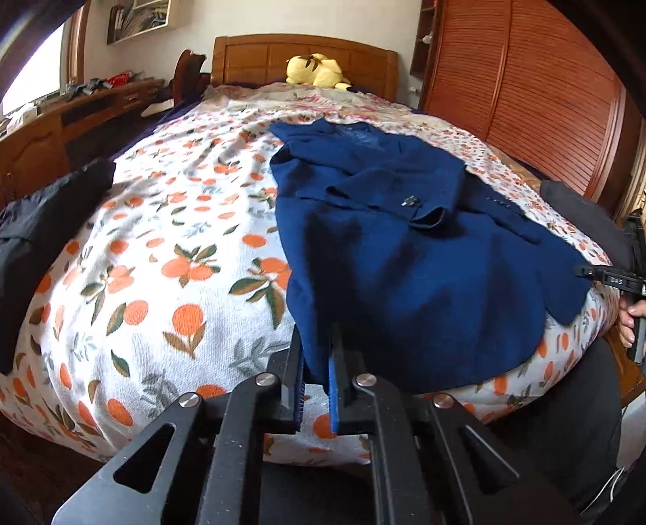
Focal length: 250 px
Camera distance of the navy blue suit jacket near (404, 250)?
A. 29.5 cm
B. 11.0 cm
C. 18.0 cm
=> C. 18.0 cm
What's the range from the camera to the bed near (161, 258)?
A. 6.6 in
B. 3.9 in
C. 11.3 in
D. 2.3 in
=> A. 6.6 in
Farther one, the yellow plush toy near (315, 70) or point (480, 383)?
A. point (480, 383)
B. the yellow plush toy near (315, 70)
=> B. the yellow plush toy near (315, 70)
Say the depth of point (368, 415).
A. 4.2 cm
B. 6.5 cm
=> B. 6.5 cm
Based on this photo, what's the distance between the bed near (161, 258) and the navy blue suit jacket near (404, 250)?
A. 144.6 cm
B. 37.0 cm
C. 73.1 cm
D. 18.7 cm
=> D. 18.7 cm
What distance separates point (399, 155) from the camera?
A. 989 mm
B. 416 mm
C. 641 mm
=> B. 416 mm
